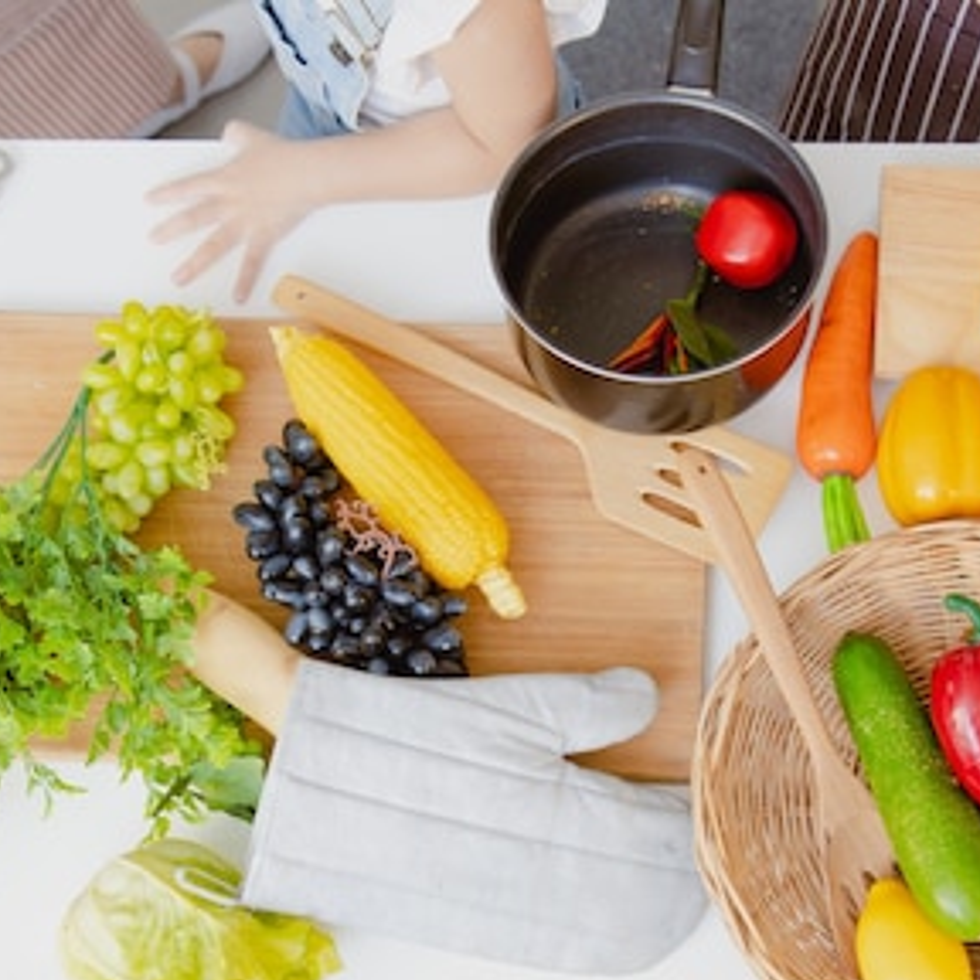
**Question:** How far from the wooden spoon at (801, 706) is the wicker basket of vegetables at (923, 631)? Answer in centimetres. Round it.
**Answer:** 10 centimetres.

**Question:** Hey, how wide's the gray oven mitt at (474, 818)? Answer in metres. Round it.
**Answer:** 0.14 metres.

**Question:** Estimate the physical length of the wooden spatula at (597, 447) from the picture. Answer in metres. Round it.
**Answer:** 0.30 metres.

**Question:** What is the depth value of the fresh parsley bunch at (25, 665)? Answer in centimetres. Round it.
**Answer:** 116 centimetres.

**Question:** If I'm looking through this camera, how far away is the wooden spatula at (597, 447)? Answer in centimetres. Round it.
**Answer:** 126 centimetres.

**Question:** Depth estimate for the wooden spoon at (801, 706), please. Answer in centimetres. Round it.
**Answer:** 117 centimetres.

